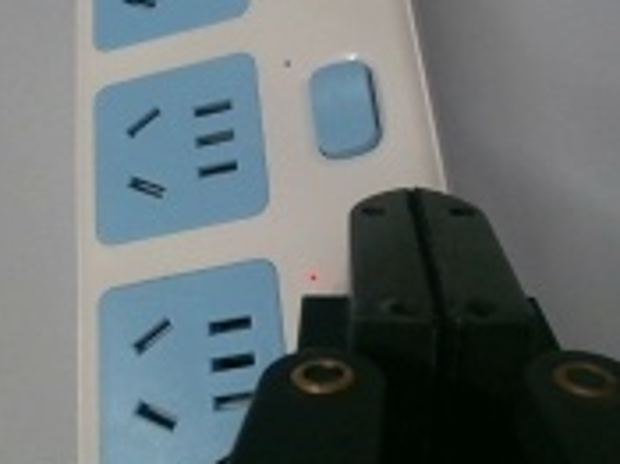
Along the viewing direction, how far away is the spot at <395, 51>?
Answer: 14.0 cm.
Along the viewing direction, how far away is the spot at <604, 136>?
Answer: 15.4 cm.
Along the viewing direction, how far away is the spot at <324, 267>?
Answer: 13.1 cm.
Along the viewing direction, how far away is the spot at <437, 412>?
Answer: 7.6 cm.
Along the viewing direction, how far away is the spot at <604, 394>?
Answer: 6.8 cm.
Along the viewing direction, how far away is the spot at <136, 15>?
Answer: 15.8 cm.
